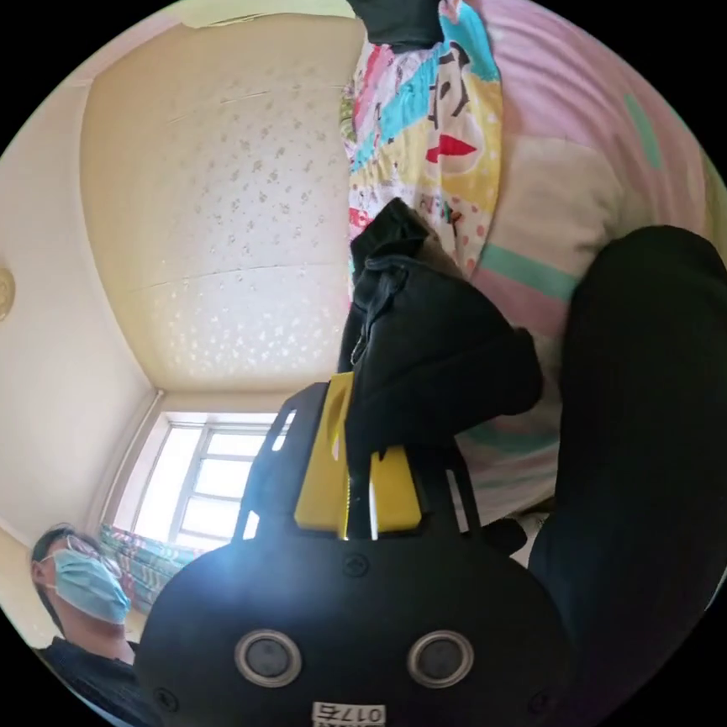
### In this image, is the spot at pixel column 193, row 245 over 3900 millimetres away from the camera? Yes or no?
no

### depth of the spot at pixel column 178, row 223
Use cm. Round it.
about 151 centimetres

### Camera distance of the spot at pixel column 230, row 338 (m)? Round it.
about 2.34 metres

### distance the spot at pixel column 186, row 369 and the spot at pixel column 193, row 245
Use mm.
about 1601 millimetres

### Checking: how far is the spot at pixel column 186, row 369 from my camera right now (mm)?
about 2507 millimetres

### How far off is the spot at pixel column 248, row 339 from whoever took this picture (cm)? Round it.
about 237 centimetres

